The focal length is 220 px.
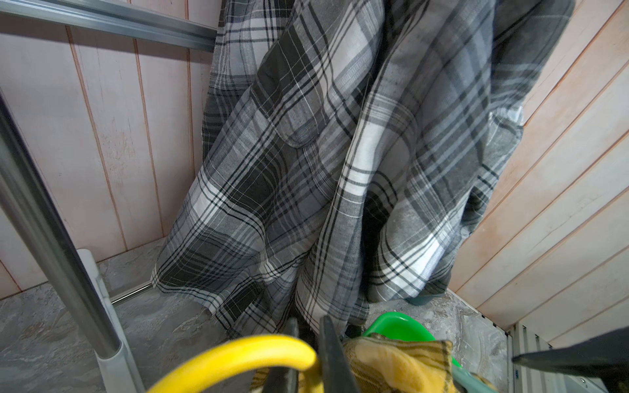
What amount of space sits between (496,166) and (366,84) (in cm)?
13.7

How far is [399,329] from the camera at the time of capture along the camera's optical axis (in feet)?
1.298

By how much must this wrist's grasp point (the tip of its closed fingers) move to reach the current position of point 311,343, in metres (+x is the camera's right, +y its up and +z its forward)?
(0.002, -0.106, 0.164)

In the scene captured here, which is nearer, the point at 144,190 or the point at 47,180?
the point at 47,180

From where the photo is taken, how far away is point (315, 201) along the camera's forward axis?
187 mm

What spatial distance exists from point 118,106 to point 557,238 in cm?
91.0

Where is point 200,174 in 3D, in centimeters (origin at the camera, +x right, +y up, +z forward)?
(-12.3, 2.9, 25.1)

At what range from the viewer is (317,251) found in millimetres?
194

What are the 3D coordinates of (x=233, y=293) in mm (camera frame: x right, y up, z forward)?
(-123, -141, 361)

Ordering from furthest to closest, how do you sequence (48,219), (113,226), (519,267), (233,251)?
(519,267), (113,226), (233,251), (48,219)

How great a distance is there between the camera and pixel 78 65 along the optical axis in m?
0.281

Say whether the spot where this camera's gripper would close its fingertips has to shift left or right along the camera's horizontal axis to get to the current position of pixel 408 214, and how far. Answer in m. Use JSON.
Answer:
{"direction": "right", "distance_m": 0.063}

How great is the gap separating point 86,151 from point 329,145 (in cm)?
38.6

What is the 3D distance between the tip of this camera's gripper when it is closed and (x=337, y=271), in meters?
0.097

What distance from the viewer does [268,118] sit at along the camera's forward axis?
19.6 cm

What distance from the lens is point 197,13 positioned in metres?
0.339

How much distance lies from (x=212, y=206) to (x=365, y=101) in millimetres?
197

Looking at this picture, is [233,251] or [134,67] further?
[134,67]

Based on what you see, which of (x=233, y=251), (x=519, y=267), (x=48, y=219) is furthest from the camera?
(x=519, y=267)

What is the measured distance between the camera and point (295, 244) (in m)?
0.223

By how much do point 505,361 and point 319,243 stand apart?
0.624 m

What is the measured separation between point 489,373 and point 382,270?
536 mm

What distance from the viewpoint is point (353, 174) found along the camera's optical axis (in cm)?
14.8

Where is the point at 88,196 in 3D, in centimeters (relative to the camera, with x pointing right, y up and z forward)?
(-35.9, 0.9, 35.8)

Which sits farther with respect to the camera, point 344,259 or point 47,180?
point 47,180

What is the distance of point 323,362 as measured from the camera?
6.6 cm

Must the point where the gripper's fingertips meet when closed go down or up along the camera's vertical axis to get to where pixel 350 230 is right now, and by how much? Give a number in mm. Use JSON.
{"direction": "up", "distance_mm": 30}
